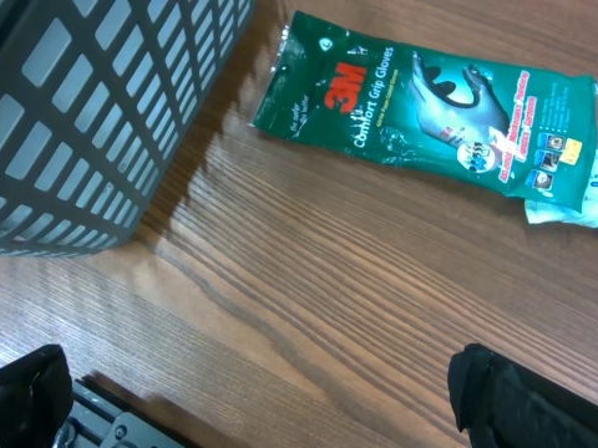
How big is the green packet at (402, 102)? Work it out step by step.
True size ≈ 29.6 cm
Edges: (273, 74), (596, 146)
Size in pixels = √((596 − 273)² + (146 − 74)²) = 331 px
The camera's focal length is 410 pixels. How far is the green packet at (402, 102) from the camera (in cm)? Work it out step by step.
Distance from the camera = focal length × true size ÷ size in pixels = 410 × 29.6 ÷ 331 = 36.7 cm
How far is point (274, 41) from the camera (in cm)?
42.6
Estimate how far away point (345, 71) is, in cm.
39.8
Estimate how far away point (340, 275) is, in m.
0.371
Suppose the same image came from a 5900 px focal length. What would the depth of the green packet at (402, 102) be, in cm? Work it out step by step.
Distance from the camera = focal length × true size ÷ size in pixels = 5900 × 29.6 ÷ 331 = 527.6 cm
